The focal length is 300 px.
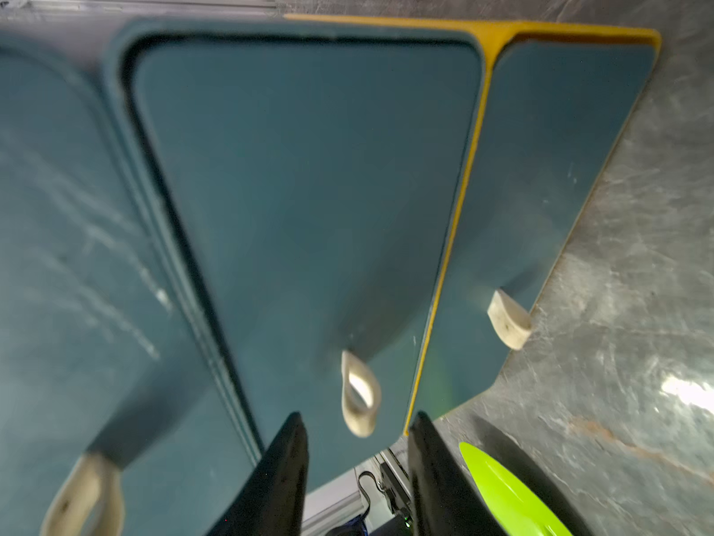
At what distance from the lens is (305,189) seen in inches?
2.66

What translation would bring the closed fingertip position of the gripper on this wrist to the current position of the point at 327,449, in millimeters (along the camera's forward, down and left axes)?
(44, 30, 13)

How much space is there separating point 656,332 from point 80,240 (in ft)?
0.59

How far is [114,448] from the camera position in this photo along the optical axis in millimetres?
84

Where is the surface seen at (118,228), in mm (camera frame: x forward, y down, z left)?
(57, -7, 46)

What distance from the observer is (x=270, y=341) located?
0.09 m

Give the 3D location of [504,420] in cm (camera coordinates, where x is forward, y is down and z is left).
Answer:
(20.7, 9.6, -10.0)

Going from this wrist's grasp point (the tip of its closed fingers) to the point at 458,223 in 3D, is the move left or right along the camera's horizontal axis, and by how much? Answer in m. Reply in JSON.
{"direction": "right", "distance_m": 0.034}

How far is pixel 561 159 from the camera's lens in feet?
0.34

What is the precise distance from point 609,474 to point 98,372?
0.697 ft

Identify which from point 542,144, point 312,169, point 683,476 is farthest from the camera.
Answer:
point 683,476

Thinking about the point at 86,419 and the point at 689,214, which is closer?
the point at 86,419

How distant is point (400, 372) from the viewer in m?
0.13

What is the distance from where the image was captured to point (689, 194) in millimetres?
100

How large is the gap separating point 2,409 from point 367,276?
0.290 ft

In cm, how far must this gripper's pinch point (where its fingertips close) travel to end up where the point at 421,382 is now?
6.2

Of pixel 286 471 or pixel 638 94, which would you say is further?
pixel 638 94

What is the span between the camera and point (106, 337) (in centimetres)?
6.8

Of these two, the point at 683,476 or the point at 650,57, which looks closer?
the point at 650,57

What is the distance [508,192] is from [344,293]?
6.4 centimetres

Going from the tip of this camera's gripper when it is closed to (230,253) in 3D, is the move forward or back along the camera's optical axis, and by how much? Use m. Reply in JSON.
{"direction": "back", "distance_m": 0.027}

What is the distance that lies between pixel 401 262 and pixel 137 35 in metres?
0.08

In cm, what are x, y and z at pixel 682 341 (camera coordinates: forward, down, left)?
(11.1, 2.5, -11.8)

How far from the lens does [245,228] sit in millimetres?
67

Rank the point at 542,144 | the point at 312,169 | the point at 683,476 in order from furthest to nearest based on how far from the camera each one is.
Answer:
the point at 683,476, the point at 542,144, the point at 312,169

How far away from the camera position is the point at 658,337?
4.61 inches
